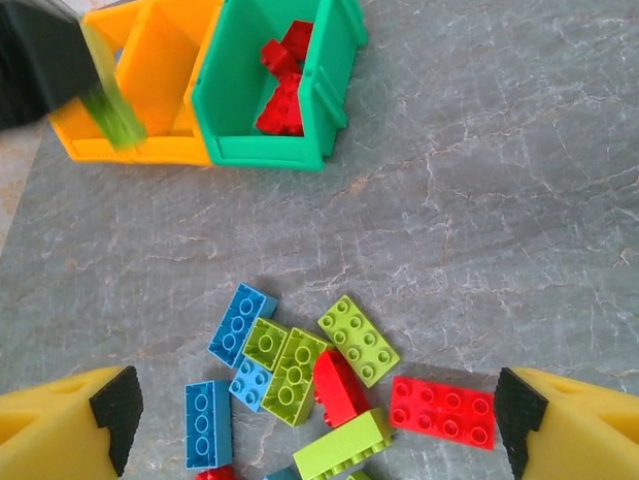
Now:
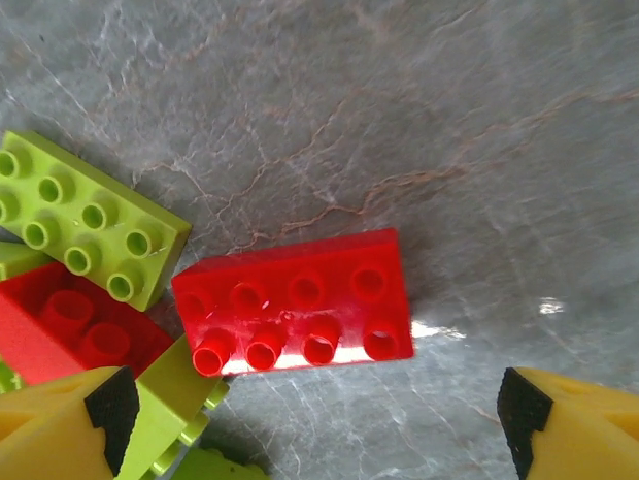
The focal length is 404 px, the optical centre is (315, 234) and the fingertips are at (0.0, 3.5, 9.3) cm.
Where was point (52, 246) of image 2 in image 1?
[343, 344]
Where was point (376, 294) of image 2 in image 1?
[483, 412]
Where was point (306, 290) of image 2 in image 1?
[452, 401]
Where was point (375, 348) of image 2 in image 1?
[476, 438]
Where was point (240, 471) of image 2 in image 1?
out of view
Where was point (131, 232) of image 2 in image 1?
[381, 351]
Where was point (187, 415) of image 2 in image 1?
[382, 435]
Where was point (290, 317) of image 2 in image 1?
[440, 411]
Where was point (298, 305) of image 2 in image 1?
[446, 406]
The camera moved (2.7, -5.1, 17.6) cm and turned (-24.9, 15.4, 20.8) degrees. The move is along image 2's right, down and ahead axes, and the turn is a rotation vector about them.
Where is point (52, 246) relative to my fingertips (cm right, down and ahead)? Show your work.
In image 1: (343, 344)
Lens distortion: small
With the camera's turn undone = (343, 344) rotated by (24.9, -15.4, -20.8) degrees = (240, 171)
Shift in x = 240 - 52 = 188 px
Pixels from centre = 240 - 315 = -75 px
Depth = (focal length * move right - pixels from centre * move ahead) / shift = (404 * 2.7 - (-75) * 17.6) / 188 = (1090.8 - (-1320)) / 188 = 2410.8 / 188 = 12.8 cm
Right of the camera = (x - centre x) * depth / focal length = (52 - 315) * 12.8 / 404 = -8.3 cm
Down from the camera = (y - centre y) * depth / focal length = (246 - 234) * 12.8 / 404 = 0.4 cm
Offset = (right, down, depth) - fingertips = (-8.3, 0.4, 12.8) - (0.0, 3.5, 9.3) = (-8.3, -3.1, 3.5) cm
Is that point where the fingertips would close? no
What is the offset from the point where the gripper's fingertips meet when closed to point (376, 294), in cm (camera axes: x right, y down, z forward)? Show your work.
In image 1: (483, 412)
Lens distortion: small
With the camera's turn undone = (483, 412) rotated by (24.9, -15.4, -20.8) degrees = (376, 180)
Shift in y = 180 - 294 = -114 px
Pixels from centre = 180 - 234 = -54 px
Depth = (focal length * move down - pixels from centre * move ahead) / shift = (404 * (-5.1) - (-54) * 17.6) / (-114) = (-2060.4 - (-950.4)) / (-114) = -1110 / (-114) = 9.7 cm
Right of the camera = (x - centre x) * depth / focal length = (376 - 315) * 9.7 / 404 = 1.5 cm
Down from the camera = (y - centre y) * depth / focal length = (294 - 234) * 9.7 / 404 = 1.4 cm
Offset = (right, down, depth) - fingertips = (1.5, 1.4, 9.7) - (0.0, 3.5, 9.3) = (1.5, -2.1, 0.4) cm
Is that point where the fingertips would close? maybe
